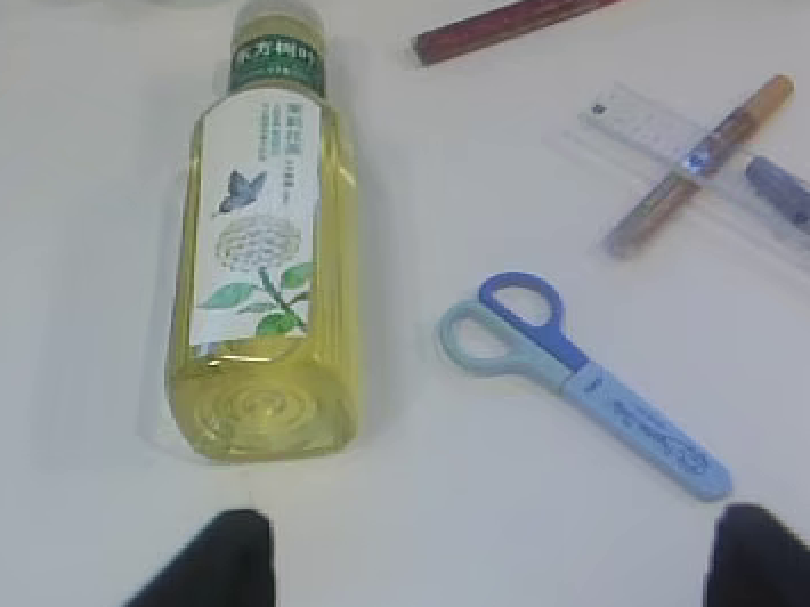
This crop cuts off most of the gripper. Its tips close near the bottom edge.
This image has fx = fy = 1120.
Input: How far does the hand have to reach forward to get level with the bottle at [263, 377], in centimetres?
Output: Approximately 22.0 centimetres.
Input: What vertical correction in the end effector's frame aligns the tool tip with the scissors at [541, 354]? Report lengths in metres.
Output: Down by 0.101 metres.
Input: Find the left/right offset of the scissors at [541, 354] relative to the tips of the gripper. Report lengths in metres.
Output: Right by 0.023 metres.
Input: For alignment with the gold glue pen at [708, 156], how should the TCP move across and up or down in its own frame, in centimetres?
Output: Right by 9.8 centimetres, then down by 4.7 centimetres.
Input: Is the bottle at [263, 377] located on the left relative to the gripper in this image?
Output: Yes.
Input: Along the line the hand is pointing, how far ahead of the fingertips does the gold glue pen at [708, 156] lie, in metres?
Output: Approximately 0.372 metres.
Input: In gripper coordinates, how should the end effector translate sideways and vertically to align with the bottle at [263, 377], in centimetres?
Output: Left by 6.9 centimetres, then down by 8.1 centimetres.
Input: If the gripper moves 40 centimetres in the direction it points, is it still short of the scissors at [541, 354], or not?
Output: No.
